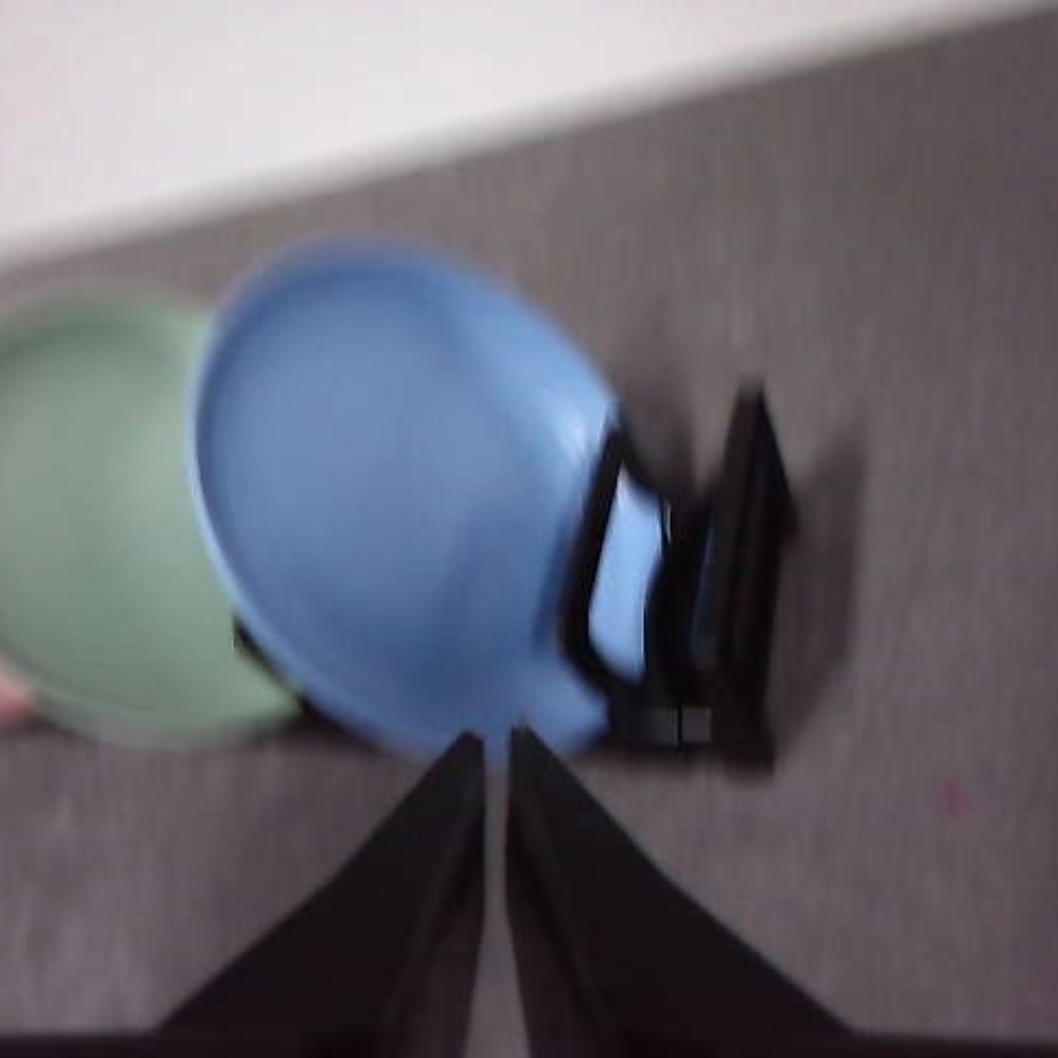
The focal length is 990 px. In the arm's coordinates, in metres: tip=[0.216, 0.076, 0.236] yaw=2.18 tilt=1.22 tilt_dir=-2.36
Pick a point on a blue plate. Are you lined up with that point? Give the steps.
Blue plate: at (397, 428)
Spot straight below the gripper: below the picture
Error right in the picture: about -0.088 m
Error up in the picture: about 0.234 m
Picture right, in the arm's axes = (cos(yaw), sin(yaw)) = (cos(2.18), sin(2.18)) = (-0.572, 0.820)
Picture up, in the arm's axes = (-sin(yaw), cos(yaw)) = (-0.820, -0.572)
Move = error right * picture right + error up * picture up = -0.088 * (-0.572, 0.820) + 0.234 * (-0.820, -0.572) = (-0.142, -0.206) m
Goal = tip + move = (0.216, 0.076) + (-0.142, -0.206) = (0.074, -0.130) m
Length of the move = sqrt((-0.142)^2 + (-0.206)^2) = 0.250 m
Lined up (within 0.02 m)? 0.250 >= 0.02, so no
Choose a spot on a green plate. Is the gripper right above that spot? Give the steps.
Green plate: at (49, 516)
Spot straight below the gripper: below the picture
Error right in the picture: about -0.232 m
Error up in the picture: about 0.223 m
Picture right, in the arm's axes = (cos(yaw), sin(yaw)) = (cos(2.18), sin(2.18)) = (-0.572, 0.820)
Picture up, in the arm's axes = (-sin(yaw), cos(yaw)) = (-0.820, -0.572)
Move = error right * picture right + error up * picture up = -0.232 * (-0.572, 0.820) + 0.223 * (-0.820, -0.572) = (-0.050, -0.318) m
Goal = tip + move = (0.216, 0.076) + (-0.050, -0.318) = (0.166, -0.242) m
Length of the move = sqrt((-0.050)^2 + (-0.318)^2) = 0.322 m
Lined up (within 0.02 m)? 0.322 >= 0.02, so no
